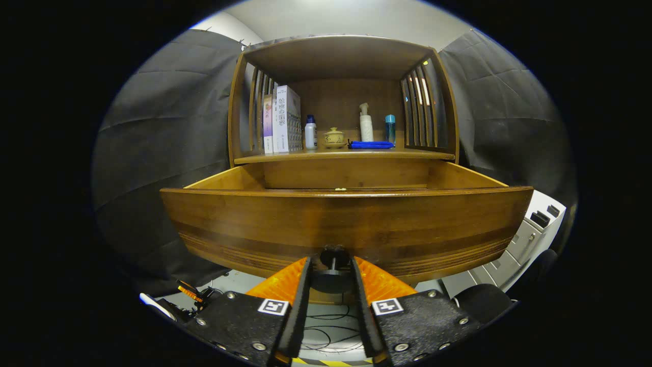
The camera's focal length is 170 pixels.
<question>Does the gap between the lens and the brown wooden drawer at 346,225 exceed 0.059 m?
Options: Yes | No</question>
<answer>Yes</answer>
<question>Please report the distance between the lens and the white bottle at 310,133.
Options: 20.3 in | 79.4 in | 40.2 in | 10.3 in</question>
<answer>20.3 in</answer>
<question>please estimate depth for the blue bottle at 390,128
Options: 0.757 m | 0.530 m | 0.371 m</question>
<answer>0.530 m</answer>
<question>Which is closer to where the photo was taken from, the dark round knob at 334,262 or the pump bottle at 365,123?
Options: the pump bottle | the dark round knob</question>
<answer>the dark round knob</answer>
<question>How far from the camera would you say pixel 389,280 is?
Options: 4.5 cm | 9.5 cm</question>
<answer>9.5 cm</answer>
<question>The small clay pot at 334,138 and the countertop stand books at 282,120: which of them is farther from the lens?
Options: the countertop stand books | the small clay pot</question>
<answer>the small clay pot</answer>
